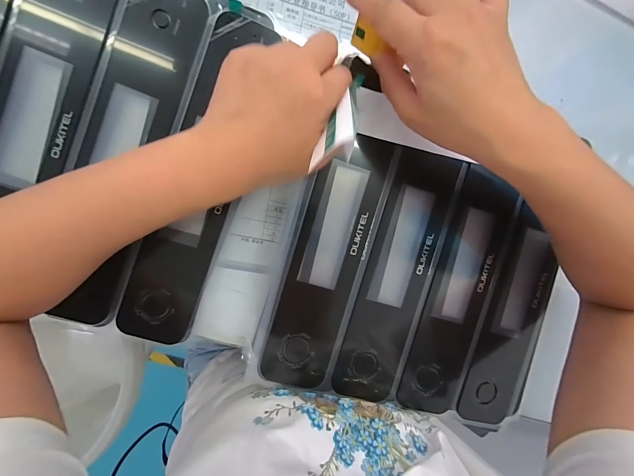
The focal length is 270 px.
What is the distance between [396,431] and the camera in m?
0.24

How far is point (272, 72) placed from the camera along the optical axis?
16.9cm

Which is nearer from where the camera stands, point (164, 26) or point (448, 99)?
point (448, 99)

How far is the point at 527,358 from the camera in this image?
303 mm

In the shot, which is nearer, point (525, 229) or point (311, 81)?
point (311, 81)

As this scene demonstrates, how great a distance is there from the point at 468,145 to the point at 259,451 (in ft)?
0.83

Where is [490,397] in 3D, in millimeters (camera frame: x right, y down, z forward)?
(188, 173, 297)

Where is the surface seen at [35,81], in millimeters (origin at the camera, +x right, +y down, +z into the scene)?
(-239, -132, 232)

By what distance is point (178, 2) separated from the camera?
0.24m

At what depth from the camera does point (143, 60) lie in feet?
0.80

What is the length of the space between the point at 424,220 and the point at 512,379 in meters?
0.20

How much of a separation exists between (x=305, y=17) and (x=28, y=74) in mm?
251

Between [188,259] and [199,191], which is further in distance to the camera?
[188,259]

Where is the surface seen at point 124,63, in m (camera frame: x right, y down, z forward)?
(-0.170, -0.154, 0.241)

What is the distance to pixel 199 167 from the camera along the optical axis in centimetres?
18.2

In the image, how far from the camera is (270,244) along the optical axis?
291 mm

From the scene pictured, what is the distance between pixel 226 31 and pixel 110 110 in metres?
0.12

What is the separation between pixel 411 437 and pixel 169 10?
0.43m

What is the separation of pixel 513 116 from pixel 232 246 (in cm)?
25.1

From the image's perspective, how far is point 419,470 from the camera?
0.19 m

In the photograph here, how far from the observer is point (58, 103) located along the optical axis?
0.23m
